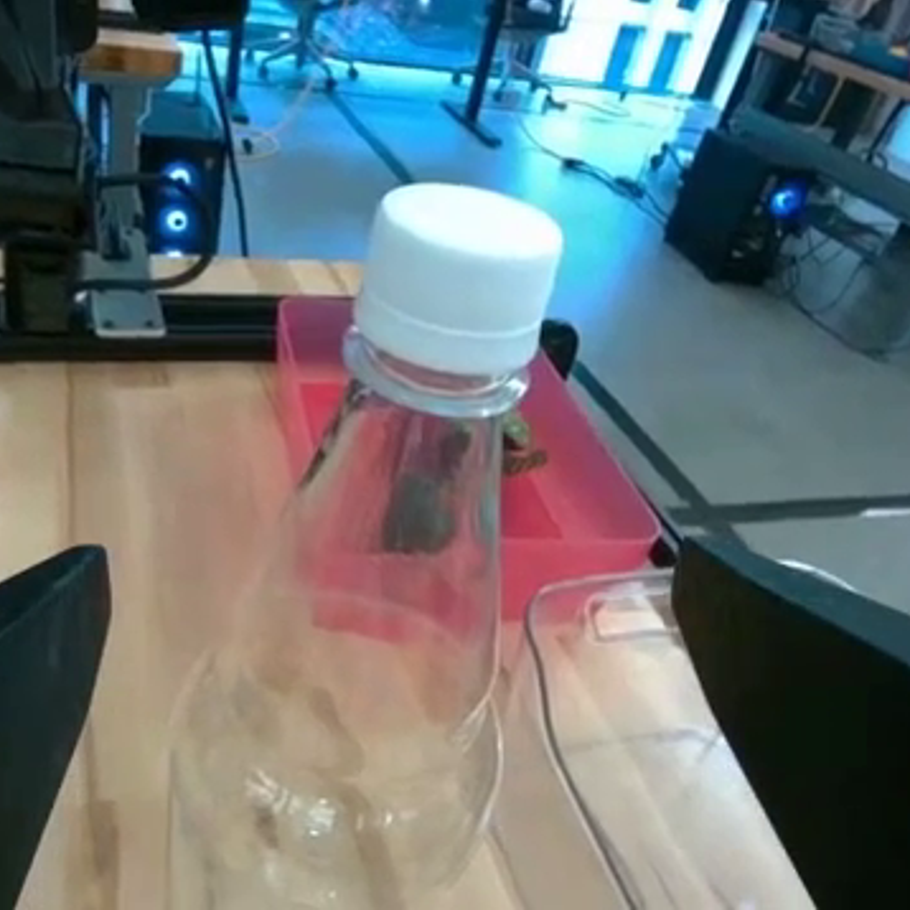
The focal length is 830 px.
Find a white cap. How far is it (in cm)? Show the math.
Position in the image: (466, 250)
Opposite edges: (368, 259), (547, 299)
Apparent span = sqrt((547 - 368)^2 + (299 - 259)^2) = 183 px
Physical span ≈ 2.8 cm
Distance from the camera = focal length * physical span / apparent span = 830 * 2.8 / 183 = 12.7 cm
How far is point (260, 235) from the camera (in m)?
2.970
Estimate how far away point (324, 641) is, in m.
0.169
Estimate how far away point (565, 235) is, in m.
3.518
